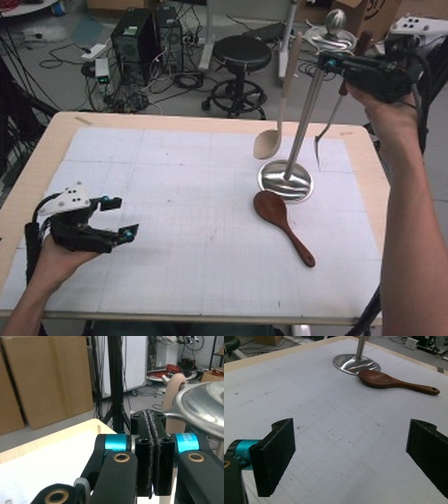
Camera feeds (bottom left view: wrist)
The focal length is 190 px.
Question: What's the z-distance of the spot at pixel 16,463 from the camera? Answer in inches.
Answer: around 26.3 in

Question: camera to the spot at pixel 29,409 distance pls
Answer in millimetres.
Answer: around 2003 mm

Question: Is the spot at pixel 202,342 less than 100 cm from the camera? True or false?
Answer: false

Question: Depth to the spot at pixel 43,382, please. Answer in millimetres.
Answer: around 1980 mm

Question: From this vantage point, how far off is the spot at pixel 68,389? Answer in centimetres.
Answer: around 215.3 cm

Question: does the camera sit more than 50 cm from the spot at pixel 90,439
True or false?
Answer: true

